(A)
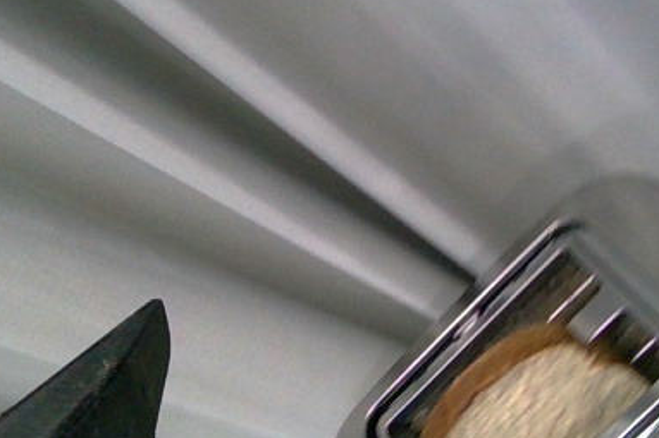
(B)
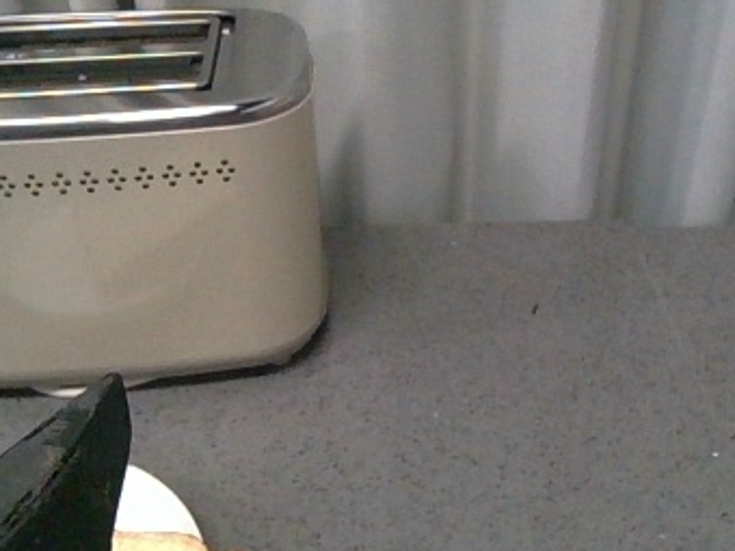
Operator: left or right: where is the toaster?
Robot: Left
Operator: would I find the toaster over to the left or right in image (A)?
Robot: Right
